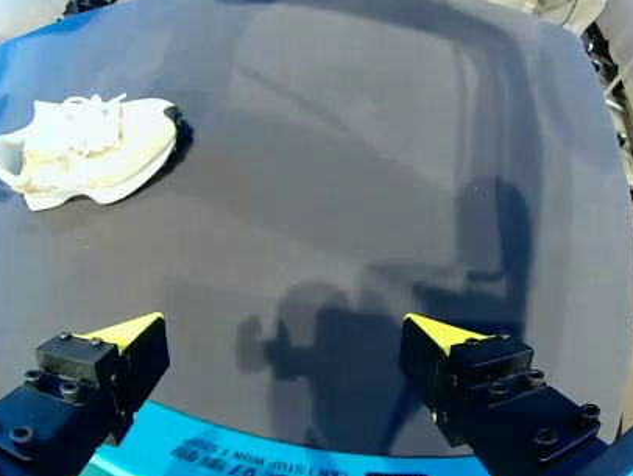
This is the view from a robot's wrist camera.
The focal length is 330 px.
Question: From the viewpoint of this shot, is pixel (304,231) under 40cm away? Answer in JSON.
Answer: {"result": true}

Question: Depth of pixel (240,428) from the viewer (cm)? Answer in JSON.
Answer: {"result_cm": 28.5}

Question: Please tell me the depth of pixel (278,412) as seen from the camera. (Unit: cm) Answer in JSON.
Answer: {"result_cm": 28.8}

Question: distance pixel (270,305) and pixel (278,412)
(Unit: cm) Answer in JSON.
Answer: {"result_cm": 10.9}

